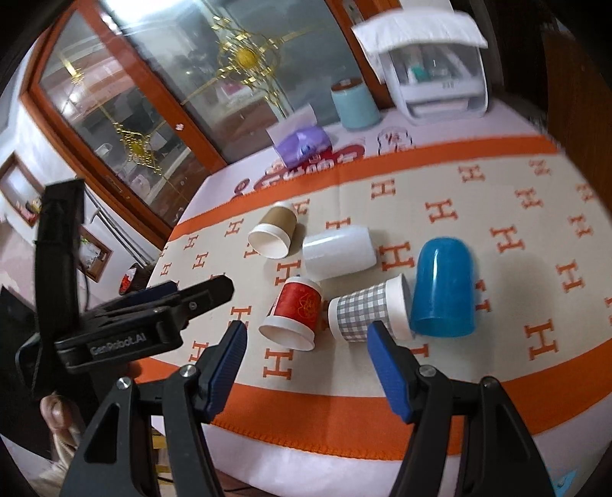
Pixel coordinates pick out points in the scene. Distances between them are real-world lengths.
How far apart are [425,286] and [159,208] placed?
4.853 ft

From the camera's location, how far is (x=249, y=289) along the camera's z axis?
0.404 meters

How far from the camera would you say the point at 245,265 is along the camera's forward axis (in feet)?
1.453

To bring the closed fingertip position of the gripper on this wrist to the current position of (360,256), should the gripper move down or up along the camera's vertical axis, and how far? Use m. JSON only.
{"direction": "up", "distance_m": 0.045}

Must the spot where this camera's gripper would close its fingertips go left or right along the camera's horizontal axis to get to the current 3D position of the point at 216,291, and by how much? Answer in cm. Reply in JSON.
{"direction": "left", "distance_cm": 5.9}

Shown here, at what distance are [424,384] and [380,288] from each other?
0.160 meters

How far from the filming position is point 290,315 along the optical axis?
262 mm

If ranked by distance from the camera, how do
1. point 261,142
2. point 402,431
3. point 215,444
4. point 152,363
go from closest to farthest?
point 402,431 < point 215,444 < point 152,363 < point 261,142

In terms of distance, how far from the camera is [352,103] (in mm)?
489

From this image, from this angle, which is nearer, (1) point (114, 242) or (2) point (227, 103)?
(2) point (227, 103)

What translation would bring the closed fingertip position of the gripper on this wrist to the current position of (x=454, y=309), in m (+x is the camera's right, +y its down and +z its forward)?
(0.138, 0.007, 0.055)

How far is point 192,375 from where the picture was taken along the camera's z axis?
0.250 ft

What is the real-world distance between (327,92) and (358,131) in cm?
20.3

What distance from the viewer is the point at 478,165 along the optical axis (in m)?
0.322

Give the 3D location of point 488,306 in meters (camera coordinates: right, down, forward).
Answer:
(0.218, 0.052, 0.214)

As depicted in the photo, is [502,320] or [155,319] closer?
[155,319]

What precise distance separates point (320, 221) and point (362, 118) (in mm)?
352

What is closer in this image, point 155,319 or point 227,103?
point 155,319

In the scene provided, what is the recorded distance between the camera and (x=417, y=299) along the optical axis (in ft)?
0.714

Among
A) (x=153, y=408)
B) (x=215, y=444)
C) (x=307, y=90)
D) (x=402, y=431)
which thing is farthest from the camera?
(x=307, y=90)

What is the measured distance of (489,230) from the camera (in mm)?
259

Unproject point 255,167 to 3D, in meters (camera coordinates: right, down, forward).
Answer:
(-0.166, -0.312, 0.702)

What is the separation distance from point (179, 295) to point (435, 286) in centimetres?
21.8

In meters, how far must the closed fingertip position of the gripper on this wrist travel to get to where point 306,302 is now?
0.150

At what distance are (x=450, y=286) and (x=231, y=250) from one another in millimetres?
428

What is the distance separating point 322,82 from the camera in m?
0.571

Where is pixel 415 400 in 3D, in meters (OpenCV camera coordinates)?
(0.041, 0.051, 0.070)
